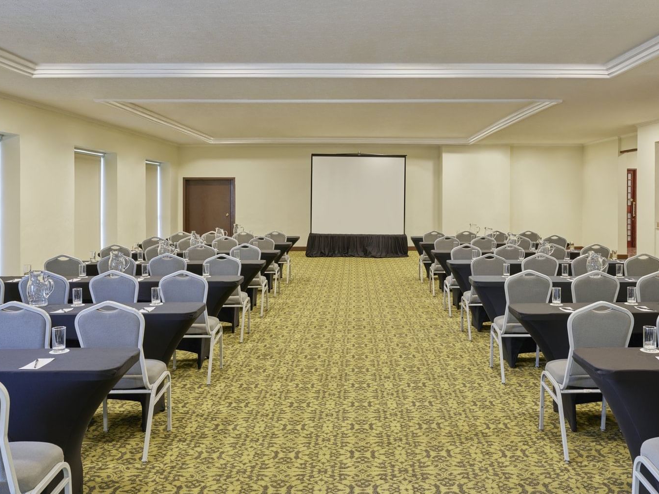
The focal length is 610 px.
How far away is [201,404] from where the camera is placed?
4862 millimetres

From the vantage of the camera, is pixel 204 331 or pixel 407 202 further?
pixel 407 202

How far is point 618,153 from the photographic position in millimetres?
15841

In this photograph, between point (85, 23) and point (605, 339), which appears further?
point (85, 23)

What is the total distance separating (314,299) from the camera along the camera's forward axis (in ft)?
32.8

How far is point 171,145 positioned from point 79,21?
12.8m

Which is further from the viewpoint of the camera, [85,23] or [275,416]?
[85,23]

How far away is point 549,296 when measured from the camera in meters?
5.47

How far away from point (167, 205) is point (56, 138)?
23.6 ft

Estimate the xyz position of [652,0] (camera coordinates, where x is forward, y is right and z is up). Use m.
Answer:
(5.47, 2.94, 2.24)

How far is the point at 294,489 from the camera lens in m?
3.38

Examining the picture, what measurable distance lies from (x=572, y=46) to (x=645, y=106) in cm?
455

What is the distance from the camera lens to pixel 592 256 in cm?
656

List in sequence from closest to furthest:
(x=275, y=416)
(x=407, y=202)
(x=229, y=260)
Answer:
(x=275, y=416), (x=229, y=260), (x=407, y=202)

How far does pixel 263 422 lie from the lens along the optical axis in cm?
444

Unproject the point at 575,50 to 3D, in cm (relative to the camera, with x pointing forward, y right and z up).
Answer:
(721, 293, 234)

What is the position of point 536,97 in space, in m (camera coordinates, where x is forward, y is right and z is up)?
(9.64, 3.30, 2.37)

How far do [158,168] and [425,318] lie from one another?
12.6 m

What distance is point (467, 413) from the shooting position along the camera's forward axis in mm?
4563

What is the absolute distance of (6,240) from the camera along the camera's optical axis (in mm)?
10425

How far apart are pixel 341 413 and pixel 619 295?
3162mm

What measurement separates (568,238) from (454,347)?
1354 cm

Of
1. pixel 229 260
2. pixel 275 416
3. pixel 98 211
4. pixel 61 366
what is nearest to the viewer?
pixel 61 366
